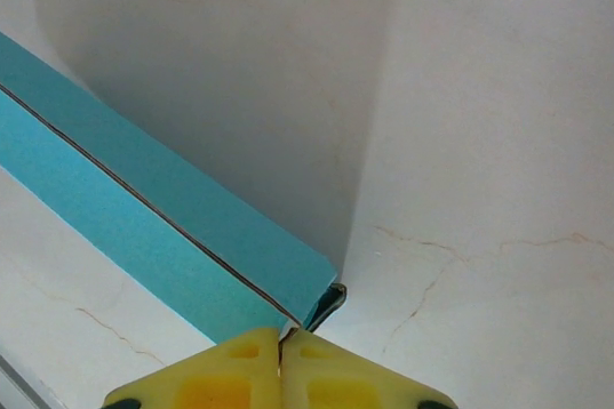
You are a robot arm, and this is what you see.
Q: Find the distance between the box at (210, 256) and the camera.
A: Maybe 9.7 centimetres.
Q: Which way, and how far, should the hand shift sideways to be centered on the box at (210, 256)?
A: Roughly 1.5 centimetres left.
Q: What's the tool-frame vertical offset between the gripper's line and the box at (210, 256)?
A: 1.6 centimetres up in the tool frame.
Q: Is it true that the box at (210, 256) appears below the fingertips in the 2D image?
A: No.
